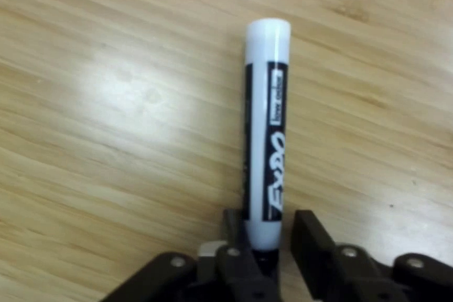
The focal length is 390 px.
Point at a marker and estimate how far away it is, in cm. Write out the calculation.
Position in the image: (265, 126)
Opposite edges: (245, 135), (284, 137)
Size in the image = √((284 − 245)² + (137 − 135)²) = 39 px
Actual size ≈ 1.5 cm
Distance from the camera = focal length × actual size / size in the image = 390 × 1.5 / 39 = 15.0 cm
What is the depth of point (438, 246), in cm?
16.5
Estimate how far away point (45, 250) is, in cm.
16.8
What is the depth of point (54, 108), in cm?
16.3
